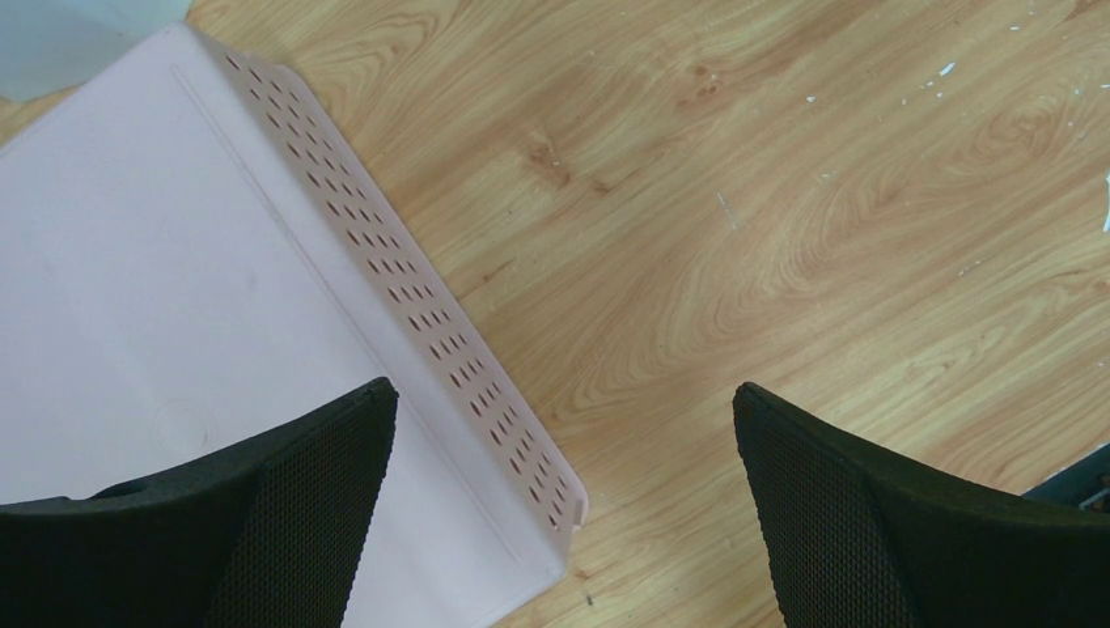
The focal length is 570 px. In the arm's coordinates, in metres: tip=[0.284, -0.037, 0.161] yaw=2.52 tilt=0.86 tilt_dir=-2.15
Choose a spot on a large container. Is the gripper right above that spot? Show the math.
Large container: pixel (221, 287)
Spot straight below the gripper: (579, 352)
Offset right in the picture: about -0.137 m
Offset up in the picture: about 0.028 m
Picture right, in the arm's axes = (cos(yaw), sin(yaw)) = (cos(2.52), sin(2.52)) = (-0.813, 0.582)
Picture up, in the arm's axes = (-sin(yaw), cos(yaw)) = (-0.582, -0.813)
Move = offset right * picture right + offset up * picture up = -0.137 * (-0.813, 0.582) + 0.028 * (-0.582, -0.813) = (0.095, -0.102) m
Target = tip + move = (0.284, -0.037) + (0.095, -0.102) = (0.379, -0.139) m
Distance to move = sqrt(0.095^2 + (-0.102)^2) = 0.139 m
Lined up (within 0.02 m)? 0.139 >= 0.02, so no
